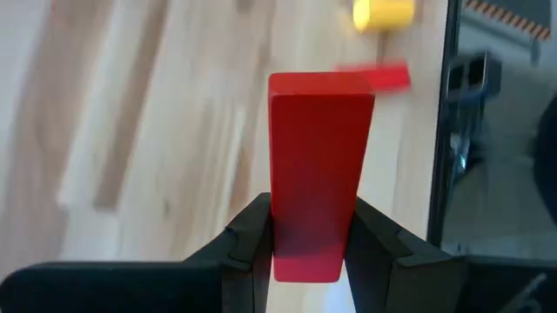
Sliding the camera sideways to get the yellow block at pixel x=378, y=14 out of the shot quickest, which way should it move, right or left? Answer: Left
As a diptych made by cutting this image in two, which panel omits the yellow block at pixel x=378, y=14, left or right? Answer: Left
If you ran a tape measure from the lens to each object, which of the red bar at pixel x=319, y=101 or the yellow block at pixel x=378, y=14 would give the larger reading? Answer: The yellow block
